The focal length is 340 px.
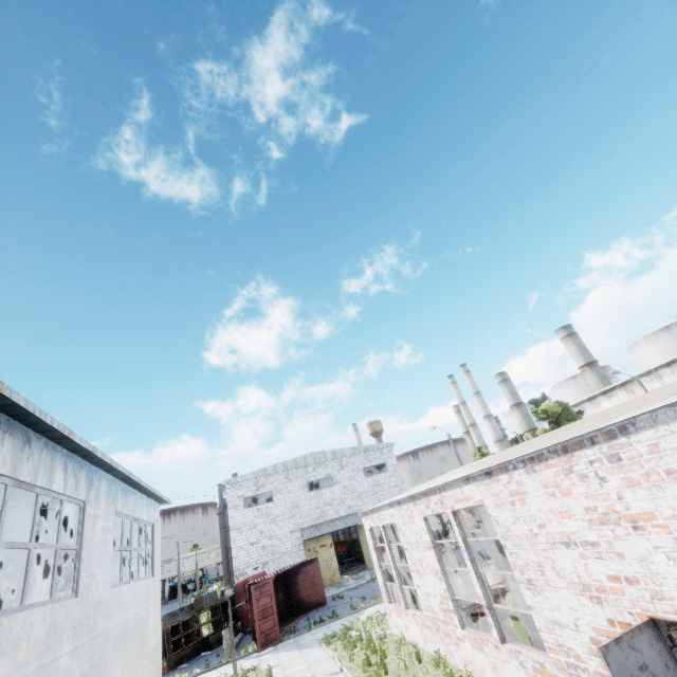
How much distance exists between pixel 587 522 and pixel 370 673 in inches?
391

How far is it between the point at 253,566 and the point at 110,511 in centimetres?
2534

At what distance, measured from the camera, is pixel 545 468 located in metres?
6.88

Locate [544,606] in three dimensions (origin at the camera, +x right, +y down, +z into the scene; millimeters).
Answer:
(4419, 5759, 7270)

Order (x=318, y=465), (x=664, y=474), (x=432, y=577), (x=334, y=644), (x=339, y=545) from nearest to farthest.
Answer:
(x=664, y=474) → (x=432, y=577) → (x=334, y=644) → (x=318, y=465) → (x=339, y=545)

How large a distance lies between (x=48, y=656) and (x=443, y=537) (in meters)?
40.6

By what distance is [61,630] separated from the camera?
280 inches

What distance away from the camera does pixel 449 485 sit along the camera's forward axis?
10078mm

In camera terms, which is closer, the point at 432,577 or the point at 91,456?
the point at 91,456

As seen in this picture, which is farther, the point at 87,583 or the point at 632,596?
the point at 87,583

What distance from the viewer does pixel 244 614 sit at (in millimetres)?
24297

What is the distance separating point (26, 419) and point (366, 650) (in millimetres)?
15538

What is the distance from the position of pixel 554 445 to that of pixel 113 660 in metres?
13.0

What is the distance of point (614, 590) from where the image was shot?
19.2 feet

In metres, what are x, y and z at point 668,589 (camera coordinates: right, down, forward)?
(4.95, 3.77, 5.09)

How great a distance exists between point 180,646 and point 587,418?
25659 millimetres

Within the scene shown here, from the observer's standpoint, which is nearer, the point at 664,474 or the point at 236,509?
the point at 664,474

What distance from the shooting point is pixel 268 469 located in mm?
34969

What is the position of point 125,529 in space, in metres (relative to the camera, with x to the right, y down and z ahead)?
(-10.13, 9.08, 16.09)

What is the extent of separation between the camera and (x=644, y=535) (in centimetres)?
530

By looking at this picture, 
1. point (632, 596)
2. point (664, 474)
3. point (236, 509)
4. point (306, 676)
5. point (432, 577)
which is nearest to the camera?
point (664, 474)

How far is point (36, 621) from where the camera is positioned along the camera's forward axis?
6320mm

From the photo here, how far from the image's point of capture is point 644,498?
17.2 ft
